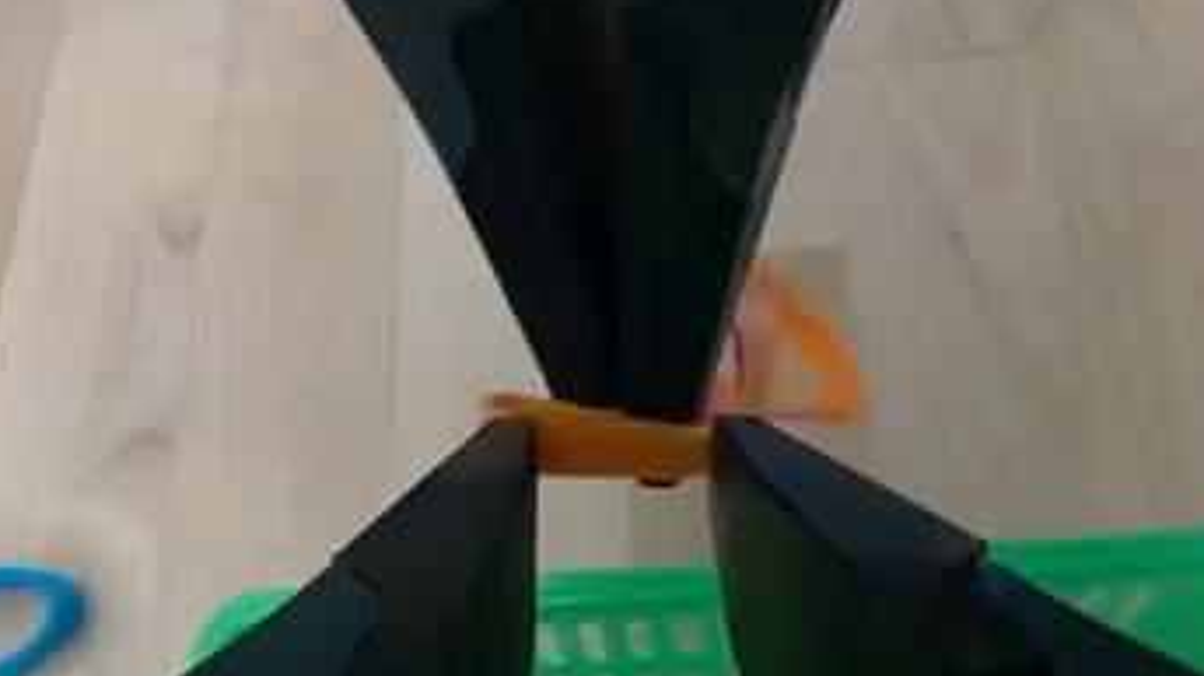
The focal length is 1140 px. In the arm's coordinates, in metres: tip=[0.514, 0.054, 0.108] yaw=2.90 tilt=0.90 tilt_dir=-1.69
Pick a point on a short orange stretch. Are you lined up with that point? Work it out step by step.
Short orange stretch: at (607, 446)
Where the gripper would land if lowered straight down: (665, 634)
Offset right in the image: about -0.003 m
Offset up in the image: about 0.003 m
Image right, in the arm's axes = (cos(yaw), sin(yaw)) = (cos(2.90), sin(2.90)) = (-0.971, 0.239)
Image up, in the arm's axes = (-sin(yaw), cos(yaw)) = (-0.239, -0.971)
Move = offset right * image right + offset up * image up = -0.003 * (-0.971, 0.239) + 0.003 * (-0.239, -0.971) = (0.002, -0.004) m
Goal = tip + move = (0.514, 0.054) + (0.002, -0.004) = (0.516, 0.050) m
Length of the move = sqrt(0.002^2 + (-0.004)^2) = 0.004 m
Lined up (within 0.02 m)? 0.004 < 0.02, so yes
